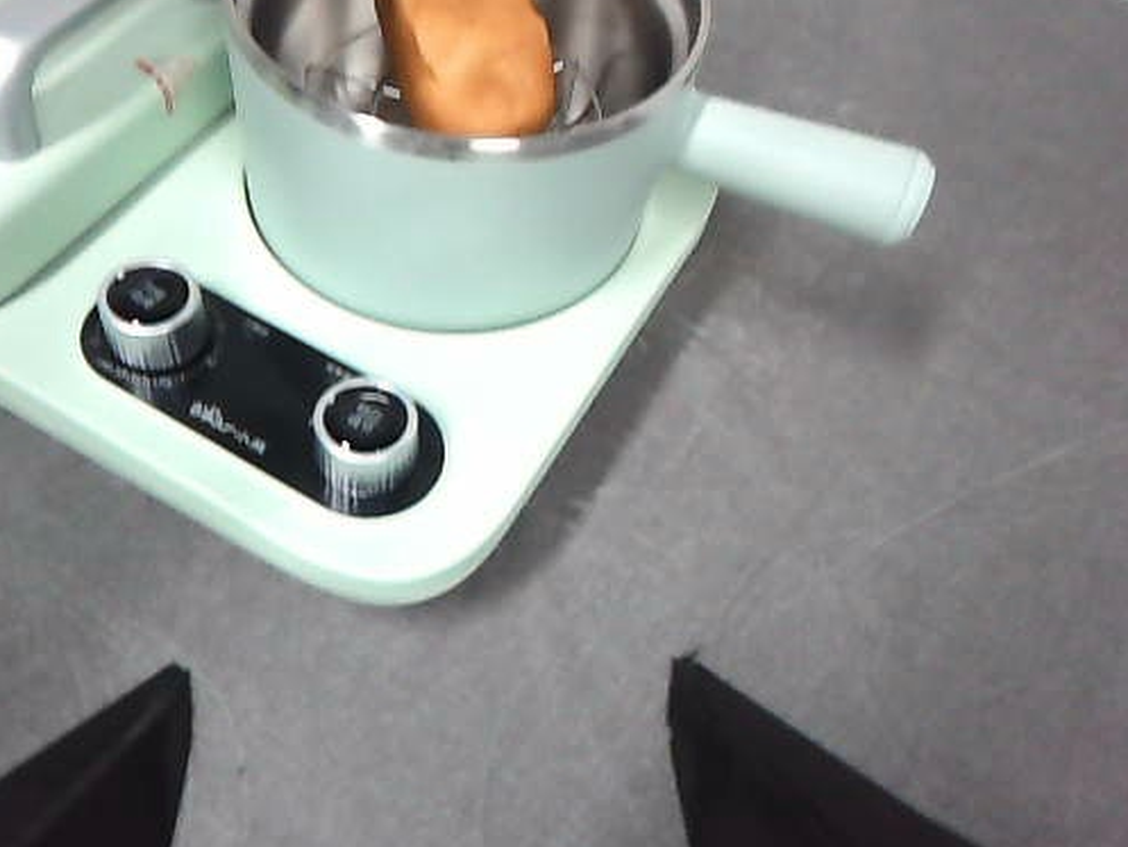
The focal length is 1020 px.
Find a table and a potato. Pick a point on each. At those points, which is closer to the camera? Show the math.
Table: at (863, 475), depth ~ 40.5 cm
Potato: at (464, 21), depth ~ 32.6 cm
Comparison: 32.6 < 40.5
Closer: potato
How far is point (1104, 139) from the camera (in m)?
0.522
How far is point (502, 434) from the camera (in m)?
0.339
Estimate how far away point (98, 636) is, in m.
0.350
